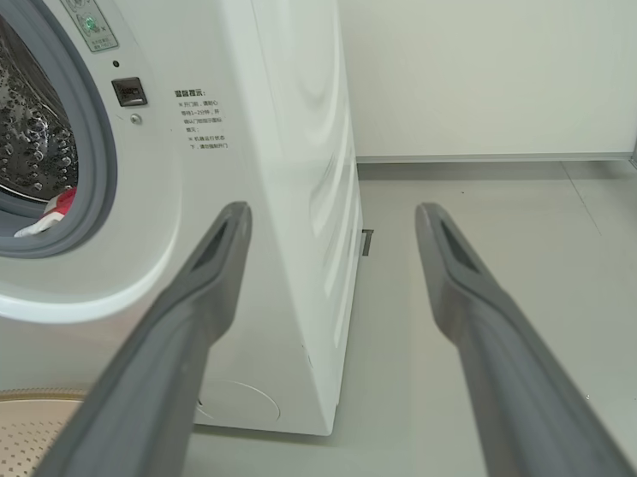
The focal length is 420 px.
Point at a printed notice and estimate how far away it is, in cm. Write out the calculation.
Pixel: (200, 109)
Edge pixels: (194, 89), (209, 149)
Apparent size = sqrt((209 - 194)^2 + (149 - 89)^2) = 62 px
Actual size: about 4.2 cm
Depth = focal length * actual size / apparent size = 420 * 4.2 / 62 = 28.5 cm
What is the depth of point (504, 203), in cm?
90.1
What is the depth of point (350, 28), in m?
0.822
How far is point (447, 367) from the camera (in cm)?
60.2
